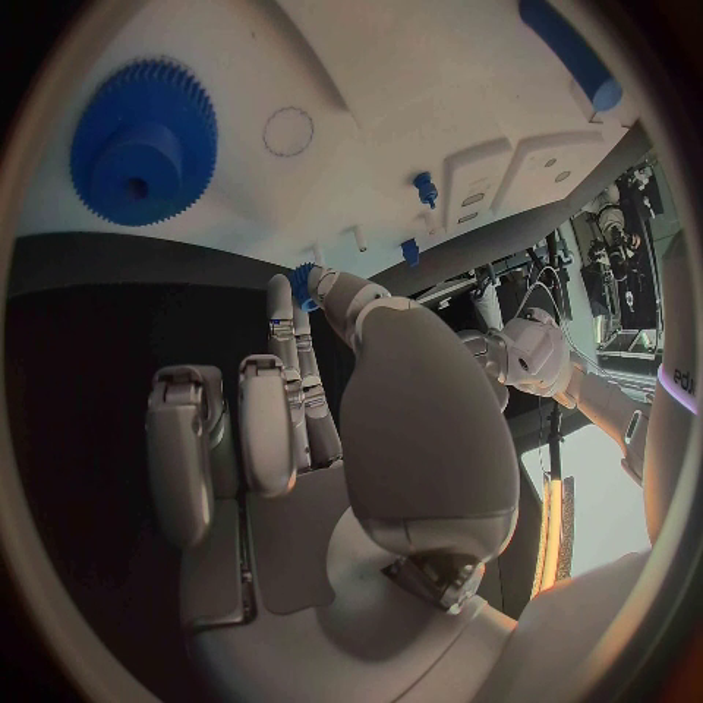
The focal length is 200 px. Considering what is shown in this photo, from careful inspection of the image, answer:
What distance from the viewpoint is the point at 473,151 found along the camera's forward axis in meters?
0.10

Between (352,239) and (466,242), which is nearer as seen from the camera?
(352,239)

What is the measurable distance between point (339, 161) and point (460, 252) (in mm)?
337

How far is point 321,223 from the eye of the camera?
0.478 ft

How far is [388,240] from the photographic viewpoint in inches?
8.41

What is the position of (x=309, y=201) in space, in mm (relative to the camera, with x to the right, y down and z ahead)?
(-25, -81, 118)

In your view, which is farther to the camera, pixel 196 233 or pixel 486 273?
pixel 486 273

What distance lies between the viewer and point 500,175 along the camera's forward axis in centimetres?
11.5

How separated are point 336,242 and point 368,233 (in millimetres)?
33

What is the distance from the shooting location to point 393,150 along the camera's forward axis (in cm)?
9.4

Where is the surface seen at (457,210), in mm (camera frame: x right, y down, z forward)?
(113, -115, 163)

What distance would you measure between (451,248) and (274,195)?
31.1cm

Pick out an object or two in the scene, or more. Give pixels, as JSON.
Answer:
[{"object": "round blue toothed gear", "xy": [141, 142]}]

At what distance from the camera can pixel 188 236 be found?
95 millimetres

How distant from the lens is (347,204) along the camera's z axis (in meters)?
0.13

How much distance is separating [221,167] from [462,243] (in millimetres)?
352

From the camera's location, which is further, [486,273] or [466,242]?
[486,273]

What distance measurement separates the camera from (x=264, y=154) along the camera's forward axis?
0.07 m
